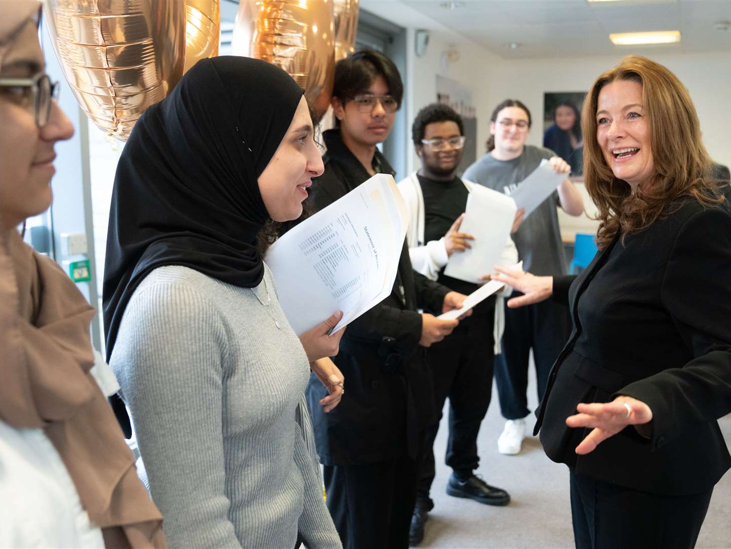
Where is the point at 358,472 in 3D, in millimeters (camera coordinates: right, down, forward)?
(-19, 553, 1892)

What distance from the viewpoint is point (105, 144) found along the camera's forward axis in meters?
3.04

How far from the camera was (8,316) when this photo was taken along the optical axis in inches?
24.7

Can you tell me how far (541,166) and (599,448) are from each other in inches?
67.8

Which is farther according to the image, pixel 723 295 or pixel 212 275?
pixel 723 295

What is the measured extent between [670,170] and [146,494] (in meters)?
1.25

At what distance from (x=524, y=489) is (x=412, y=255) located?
4.40 feet

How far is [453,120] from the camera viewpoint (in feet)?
9.67

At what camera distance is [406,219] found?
4.47 feet

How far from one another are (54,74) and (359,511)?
2.05 m

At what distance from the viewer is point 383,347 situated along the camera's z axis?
1.89 meters

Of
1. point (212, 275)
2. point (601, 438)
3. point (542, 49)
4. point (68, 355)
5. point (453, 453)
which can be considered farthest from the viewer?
point (542, 49)

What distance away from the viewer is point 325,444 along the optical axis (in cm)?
187

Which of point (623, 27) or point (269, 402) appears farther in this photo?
point (623, 27)

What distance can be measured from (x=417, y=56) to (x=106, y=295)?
5558 millimetres

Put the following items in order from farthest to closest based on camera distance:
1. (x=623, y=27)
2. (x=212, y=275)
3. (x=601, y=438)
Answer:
(x=623, y=27)
(x=601, y=438)
(x=212, y=275)

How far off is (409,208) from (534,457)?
1.65 meters

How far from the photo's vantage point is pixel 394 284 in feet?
6.59

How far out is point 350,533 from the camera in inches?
74.8

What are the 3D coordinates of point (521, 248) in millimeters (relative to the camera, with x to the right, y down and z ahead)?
(787, -132, 3410)

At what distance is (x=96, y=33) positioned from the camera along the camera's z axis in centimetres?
133

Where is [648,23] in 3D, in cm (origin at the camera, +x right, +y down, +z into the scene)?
(250, -222, 598)

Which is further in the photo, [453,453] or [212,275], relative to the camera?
[453,453]
